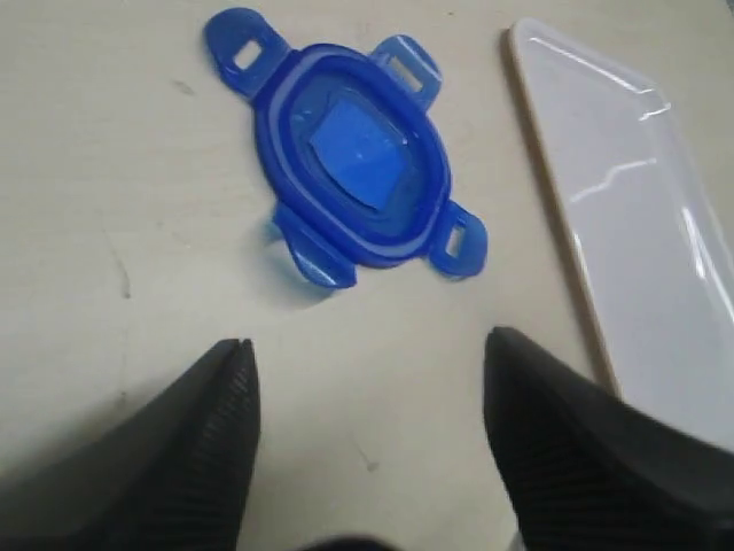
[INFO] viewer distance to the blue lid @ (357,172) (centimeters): 20.8
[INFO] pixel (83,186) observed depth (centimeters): 14.6
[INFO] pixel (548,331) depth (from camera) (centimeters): 24.9
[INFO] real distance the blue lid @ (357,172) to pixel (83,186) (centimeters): 9.4
